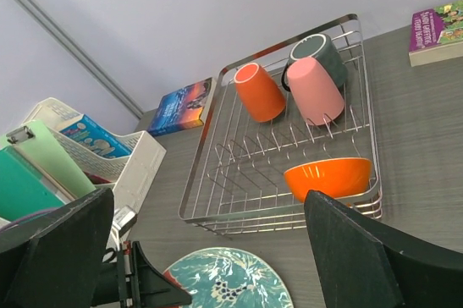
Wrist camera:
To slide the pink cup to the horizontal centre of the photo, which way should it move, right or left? Left.
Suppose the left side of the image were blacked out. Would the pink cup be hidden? No.
